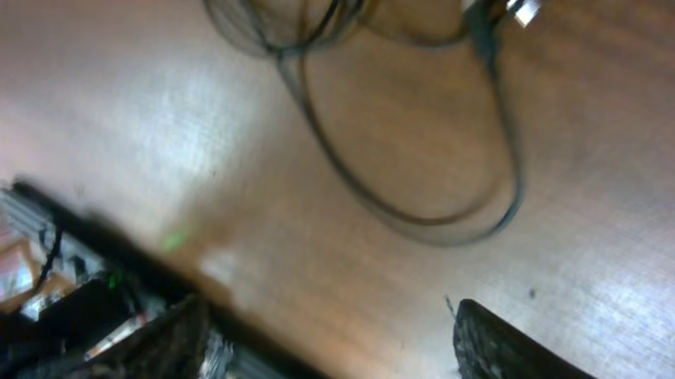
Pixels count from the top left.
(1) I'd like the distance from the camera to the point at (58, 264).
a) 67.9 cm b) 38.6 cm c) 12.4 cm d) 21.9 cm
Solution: b
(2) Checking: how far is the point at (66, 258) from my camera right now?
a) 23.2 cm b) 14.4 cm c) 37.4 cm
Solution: c
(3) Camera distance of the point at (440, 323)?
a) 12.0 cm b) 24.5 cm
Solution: b
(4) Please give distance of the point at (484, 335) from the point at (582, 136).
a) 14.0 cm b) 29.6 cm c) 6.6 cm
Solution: a
